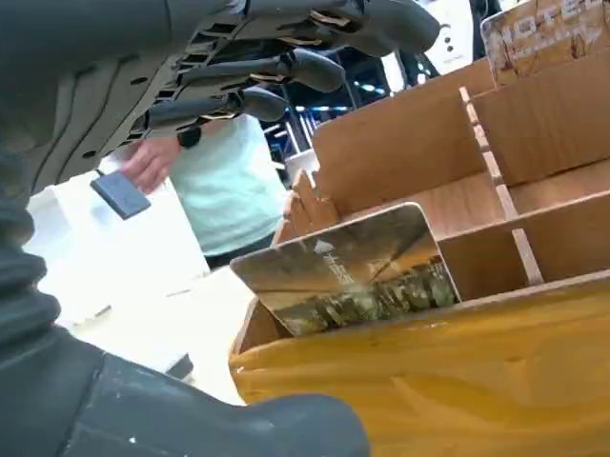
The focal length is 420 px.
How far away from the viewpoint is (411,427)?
0.120 m

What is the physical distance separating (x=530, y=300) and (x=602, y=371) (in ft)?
0.083

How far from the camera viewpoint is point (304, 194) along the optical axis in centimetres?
22.6

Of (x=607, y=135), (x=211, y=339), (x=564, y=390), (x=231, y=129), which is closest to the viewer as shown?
(x=564, y=390)

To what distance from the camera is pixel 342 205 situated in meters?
0.265

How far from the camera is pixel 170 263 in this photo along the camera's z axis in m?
0.686

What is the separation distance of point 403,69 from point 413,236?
2201 millimetres

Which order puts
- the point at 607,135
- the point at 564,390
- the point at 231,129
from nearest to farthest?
1. the point at 564,390
2. the point at 607,135
3. the point at 231,129

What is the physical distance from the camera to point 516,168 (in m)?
0.203

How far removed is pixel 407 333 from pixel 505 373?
0.027 metres

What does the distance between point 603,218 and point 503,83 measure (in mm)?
107

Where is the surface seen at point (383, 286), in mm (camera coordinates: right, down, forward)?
(21, 15, 110)

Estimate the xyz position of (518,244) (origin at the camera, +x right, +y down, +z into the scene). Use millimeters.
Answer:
(63, 5, 118)

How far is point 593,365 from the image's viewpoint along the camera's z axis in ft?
0.324

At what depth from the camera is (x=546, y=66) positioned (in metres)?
0.189

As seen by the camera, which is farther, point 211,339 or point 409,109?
point 211,339

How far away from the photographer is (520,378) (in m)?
0.105

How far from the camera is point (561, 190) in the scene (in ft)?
0.612

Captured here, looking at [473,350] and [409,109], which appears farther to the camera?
[409,109]

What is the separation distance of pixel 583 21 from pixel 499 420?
0.173m

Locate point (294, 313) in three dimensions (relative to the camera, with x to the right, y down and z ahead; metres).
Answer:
(-0.003, 0.025, 0.123)

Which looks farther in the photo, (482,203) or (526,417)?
(482,203)
